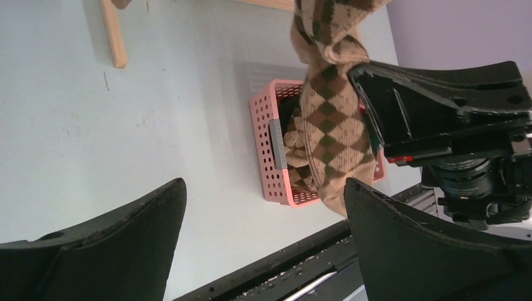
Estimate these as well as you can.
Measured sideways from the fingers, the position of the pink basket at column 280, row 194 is two centimetres right.
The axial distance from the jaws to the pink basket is fourteen centimetres.
